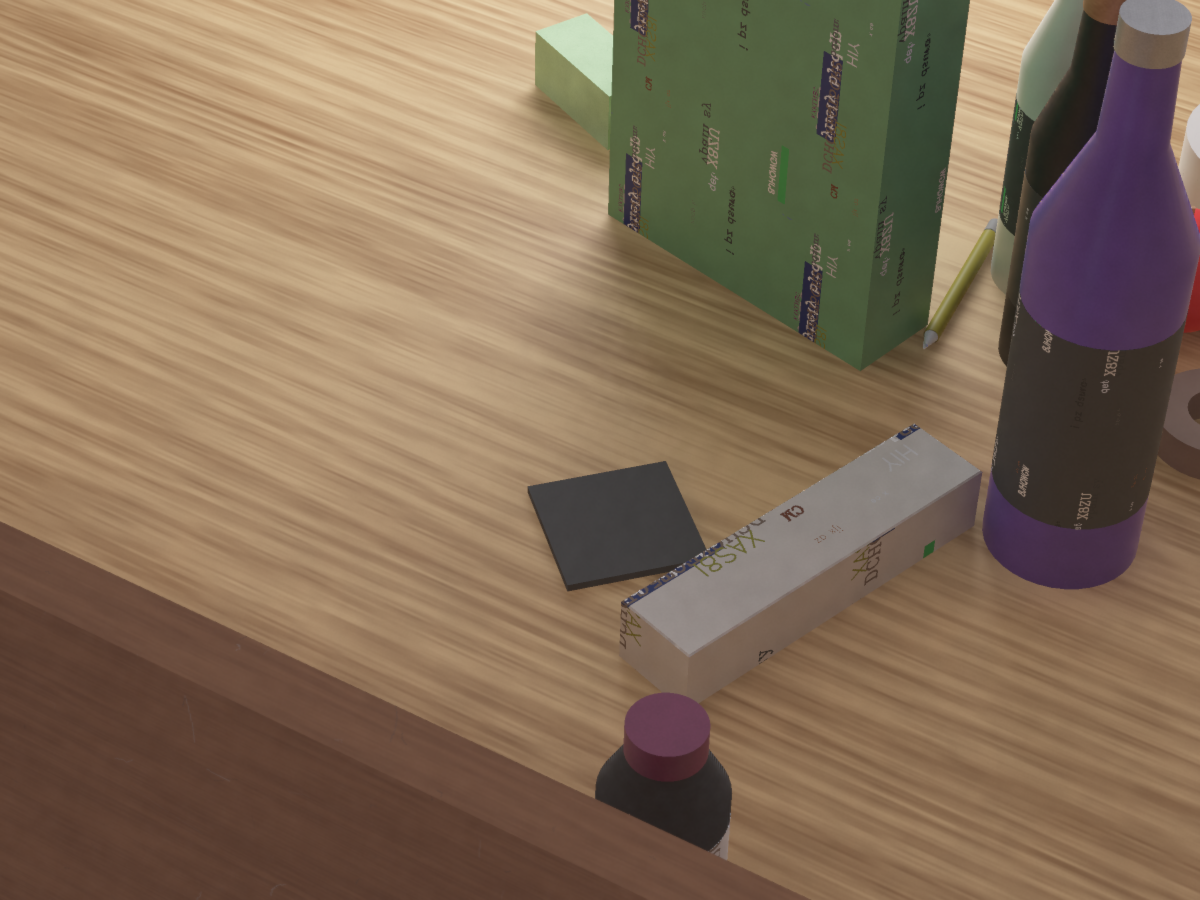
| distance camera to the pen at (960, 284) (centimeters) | 148 |
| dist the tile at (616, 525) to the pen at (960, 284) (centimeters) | 26 |
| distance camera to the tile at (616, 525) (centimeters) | 135 |
